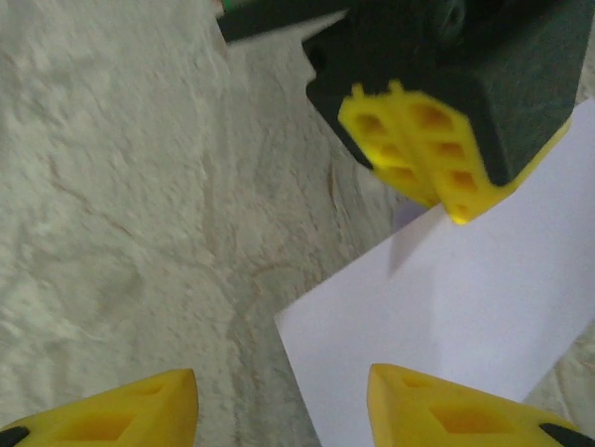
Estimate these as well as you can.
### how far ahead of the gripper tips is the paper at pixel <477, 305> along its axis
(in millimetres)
49mm

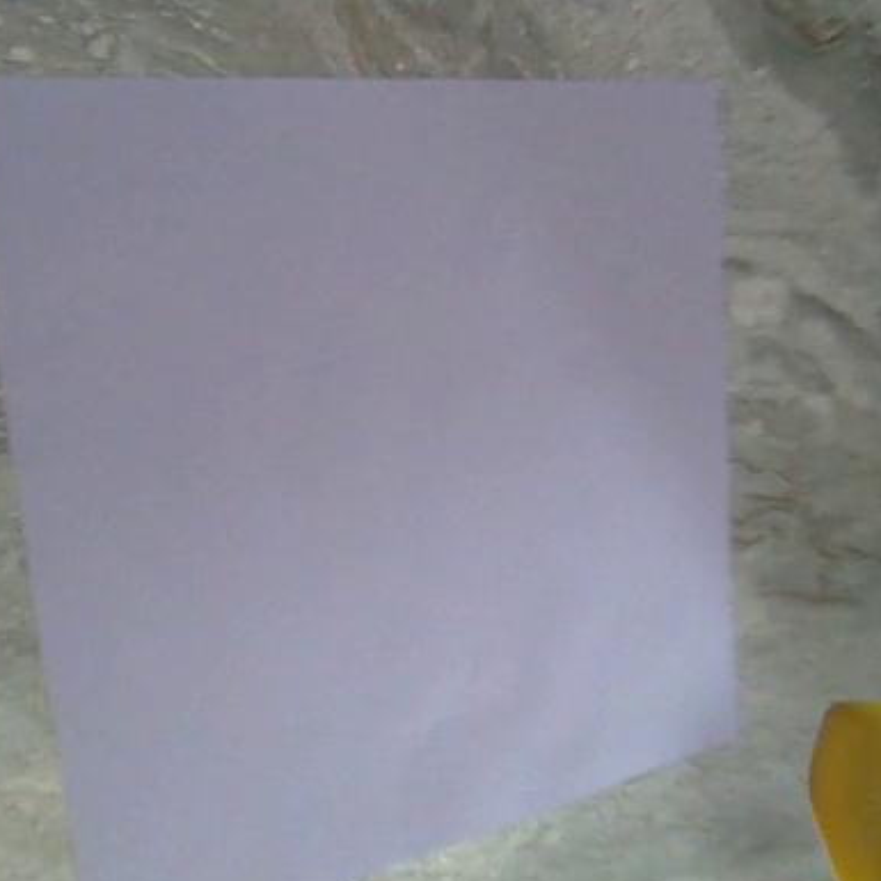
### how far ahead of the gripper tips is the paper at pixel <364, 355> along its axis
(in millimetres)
131mm

